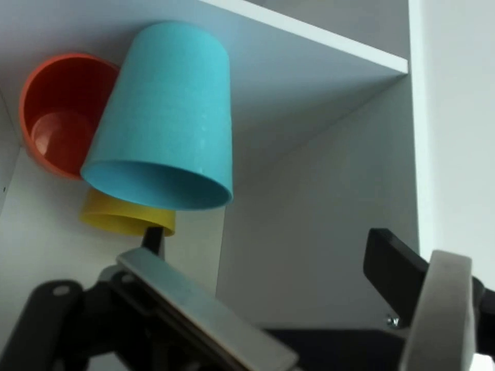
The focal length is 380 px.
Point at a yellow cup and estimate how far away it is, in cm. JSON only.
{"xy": [126, 212], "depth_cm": 27.1}
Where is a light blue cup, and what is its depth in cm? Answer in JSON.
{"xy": [172, 114], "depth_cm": 17.3}
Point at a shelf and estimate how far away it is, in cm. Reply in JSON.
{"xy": [307, 38], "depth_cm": 20.0}
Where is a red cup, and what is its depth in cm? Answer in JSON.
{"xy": [62, 121], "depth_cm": 28.7}
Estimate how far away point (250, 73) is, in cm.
23.4
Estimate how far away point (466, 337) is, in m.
0.08
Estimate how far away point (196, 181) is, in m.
0.22
